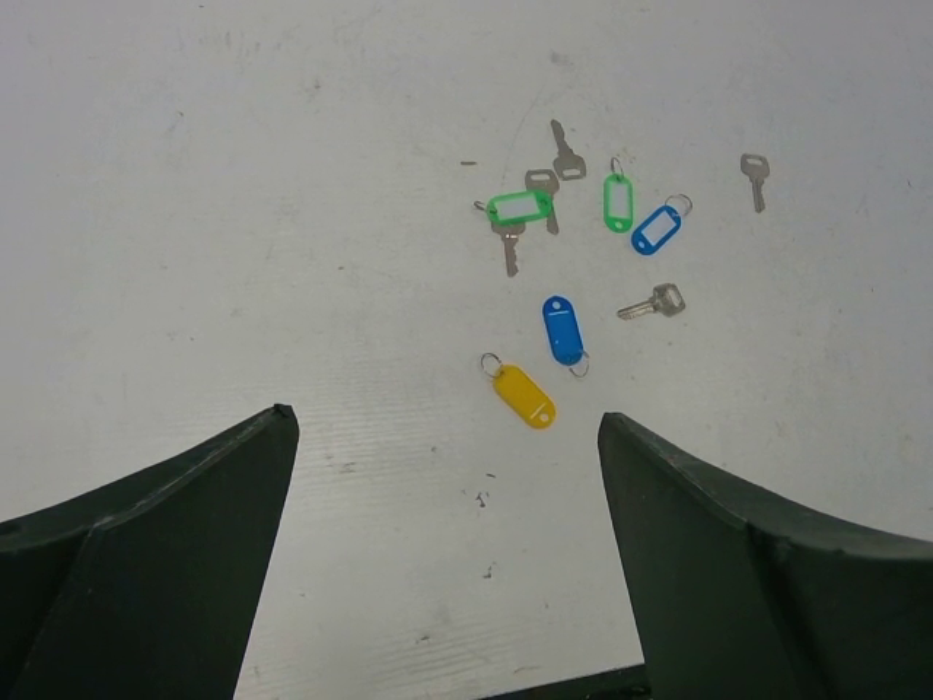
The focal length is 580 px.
gap fingertips the yellow tag located at 524,394 - 22.6 centimeters
distance from camera to the deep-blue tag located at 561,328 - 38.9 centimeters
L/R of the lighter blue tag located at 659,228 w.r.t. gripper - Right
lateral correction for the deep-blue tag located at 561,328 - Right
